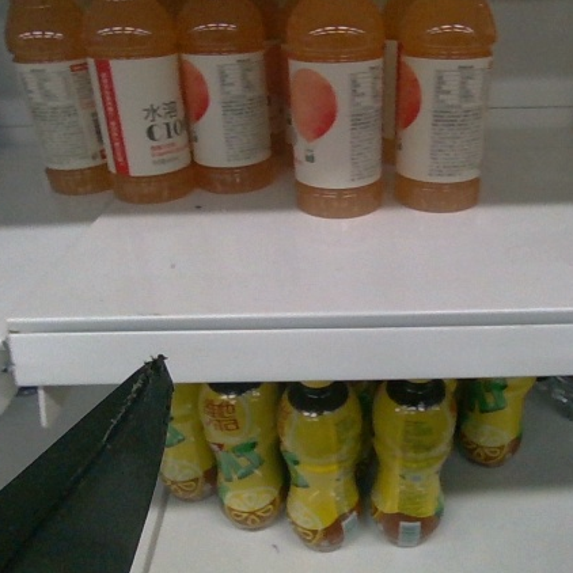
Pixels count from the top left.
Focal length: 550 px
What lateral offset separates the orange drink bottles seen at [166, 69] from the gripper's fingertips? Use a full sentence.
Compared with the fingertips, the orange drink bottles seen at [166, 69] sit off to the side by 126 millimeters left.
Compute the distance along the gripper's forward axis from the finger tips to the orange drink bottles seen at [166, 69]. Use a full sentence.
The forward offset of the orange drink bottles seen at [166, 69] from the gripper's fingertips along the tool axis is 317 millimeters.
